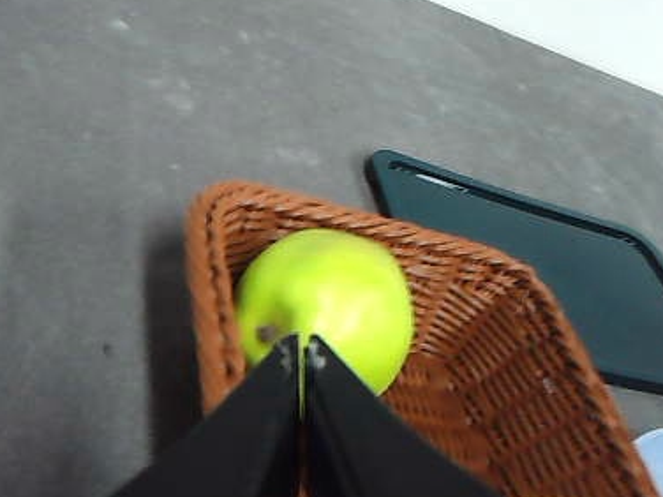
Which is closer to the gripper's jaws: the basket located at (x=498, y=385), or the green apple?
The green apple
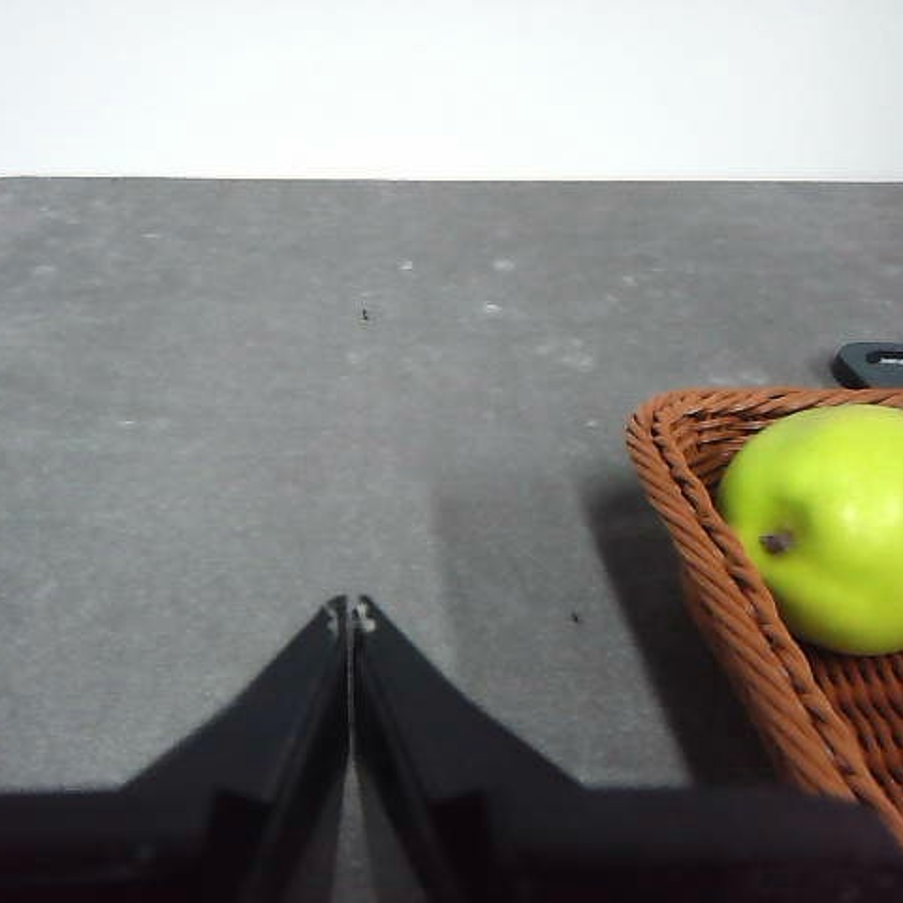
Which is closer to the gripper's jaws: the basket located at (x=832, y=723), or the green apple?
The basket
